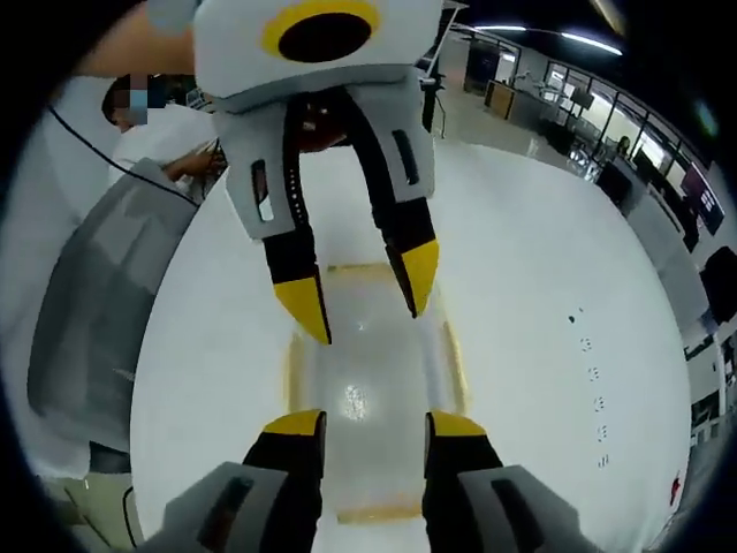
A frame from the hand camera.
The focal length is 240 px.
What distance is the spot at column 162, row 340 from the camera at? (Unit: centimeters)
21.8 centimeters

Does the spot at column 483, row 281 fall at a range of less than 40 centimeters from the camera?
yes

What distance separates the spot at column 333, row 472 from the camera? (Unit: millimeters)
167 millimeters

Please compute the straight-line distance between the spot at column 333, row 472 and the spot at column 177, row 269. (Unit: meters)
0.333 meters

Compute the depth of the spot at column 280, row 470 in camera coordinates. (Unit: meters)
0.061 meters

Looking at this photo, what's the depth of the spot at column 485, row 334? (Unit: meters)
0.238 meters

